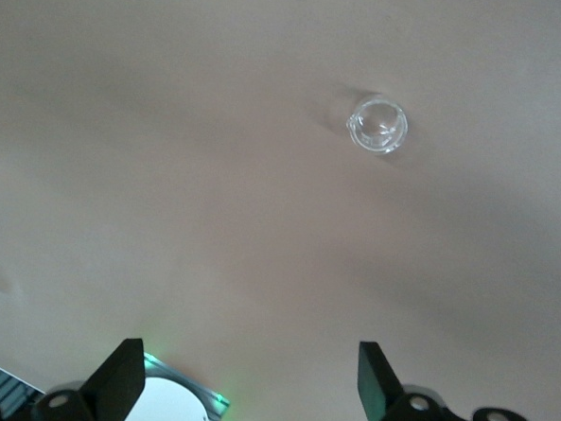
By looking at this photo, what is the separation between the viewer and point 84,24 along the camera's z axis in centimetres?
40.4

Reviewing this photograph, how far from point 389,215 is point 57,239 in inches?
18.91

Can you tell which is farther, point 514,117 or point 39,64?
point 39,64

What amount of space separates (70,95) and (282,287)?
356mm

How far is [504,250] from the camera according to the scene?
396mm

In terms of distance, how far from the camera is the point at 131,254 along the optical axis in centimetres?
52.3

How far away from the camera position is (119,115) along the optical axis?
1.439 feet

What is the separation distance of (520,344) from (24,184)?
27.21 inches

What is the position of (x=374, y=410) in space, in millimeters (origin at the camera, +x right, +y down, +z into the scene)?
(32, 69, 124)

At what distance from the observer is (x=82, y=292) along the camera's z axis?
0.580m

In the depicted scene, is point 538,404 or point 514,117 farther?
point 538,404

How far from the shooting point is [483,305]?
0.428 m

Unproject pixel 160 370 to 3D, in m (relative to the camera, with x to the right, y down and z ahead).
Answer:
(-0.204, 0.271, 0.613)

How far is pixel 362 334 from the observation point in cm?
48.5

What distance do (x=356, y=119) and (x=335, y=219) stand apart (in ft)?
0.379

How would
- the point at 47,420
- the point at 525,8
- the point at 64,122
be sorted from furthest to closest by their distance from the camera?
1. the point at 64,122
2. the point at 525,8
3. the point at 47,420

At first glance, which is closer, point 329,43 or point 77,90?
point 329,43

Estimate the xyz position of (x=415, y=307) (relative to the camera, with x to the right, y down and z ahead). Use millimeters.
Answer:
(167, 121, 450)

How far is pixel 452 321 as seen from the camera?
0.446 m

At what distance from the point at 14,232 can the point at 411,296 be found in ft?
1.931

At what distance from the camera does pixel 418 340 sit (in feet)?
1.536

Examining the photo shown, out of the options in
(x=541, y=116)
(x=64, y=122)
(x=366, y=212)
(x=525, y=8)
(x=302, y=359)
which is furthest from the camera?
(x=302, y=359)

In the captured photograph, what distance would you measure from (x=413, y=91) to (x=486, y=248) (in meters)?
0.190
